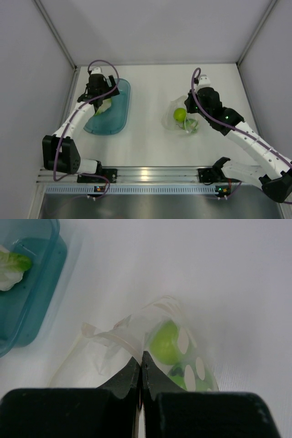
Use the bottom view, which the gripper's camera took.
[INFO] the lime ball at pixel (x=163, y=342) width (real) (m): 0.054
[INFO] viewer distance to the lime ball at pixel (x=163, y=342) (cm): 35.9
